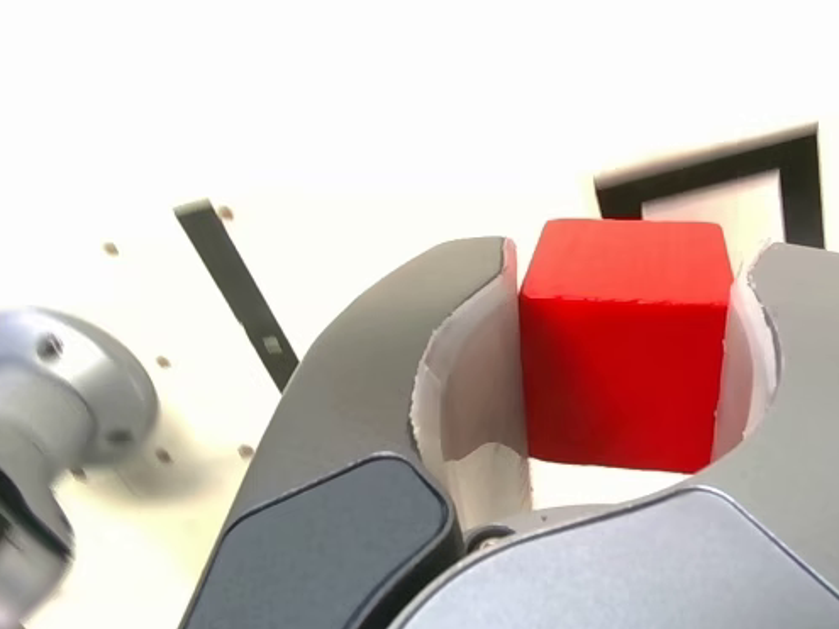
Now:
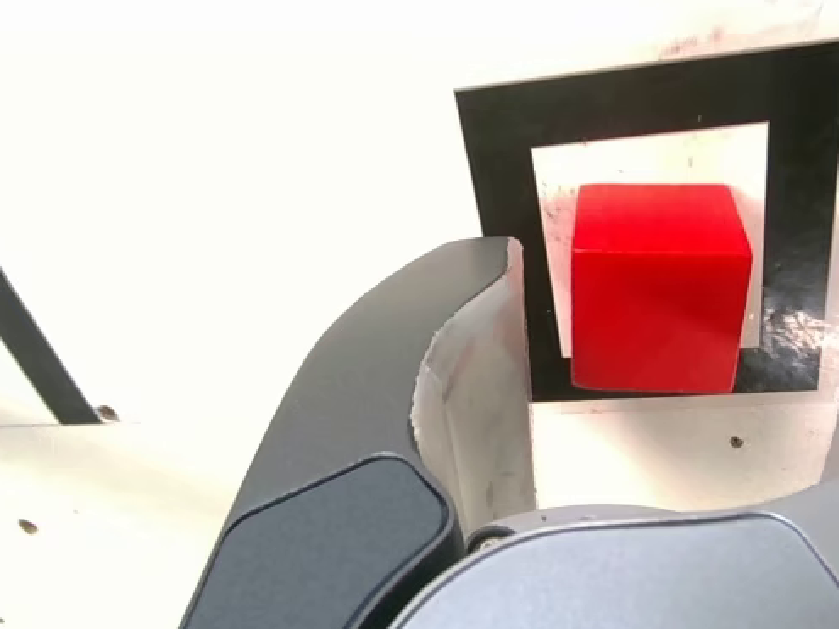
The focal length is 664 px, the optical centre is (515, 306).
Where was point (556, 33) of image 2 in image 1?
[652, 144]
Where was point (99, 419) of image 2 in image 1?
hidden
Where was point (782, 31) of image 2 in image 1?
[779, 126]
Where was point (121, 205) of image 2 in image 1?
[375, 282]
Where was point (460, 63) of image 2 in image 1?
[596, 167]
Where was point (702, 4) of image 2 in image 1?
[733, 118]
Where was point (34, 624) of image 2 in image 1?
hidden
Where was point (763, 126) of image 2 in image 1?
[775, 177]
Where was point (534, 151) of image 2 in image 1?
[643, 211]
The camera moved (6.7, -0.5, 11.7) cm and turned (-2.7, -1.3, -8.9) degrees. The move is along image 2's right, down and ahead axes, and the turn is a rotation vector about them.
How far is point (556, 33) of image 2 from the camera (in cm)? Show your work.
Match in image 1: (652, 144)
Lens distortion: small
Corrected for the turn = (652, 144) rotated by (2.7, 1.3, 8.9) degrees = (696, 134)
Disparity in x = 696 − 556 = 140 px
Pixels from centre = 696 − 515 = 181 px
Depth = (focal length × move right − pixels from centre × move ahead) / disparity = (664 × 6.7 − 181 × 11.7) / 140 = (4448.8 − 2117.7) / 140 = 2331.1 / 140 = 16.7 cm
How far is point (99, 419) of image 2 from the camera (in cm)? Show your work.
Match in image 1: hidden, so can't triangulate
Estimated depth ≈ 26.0 cm
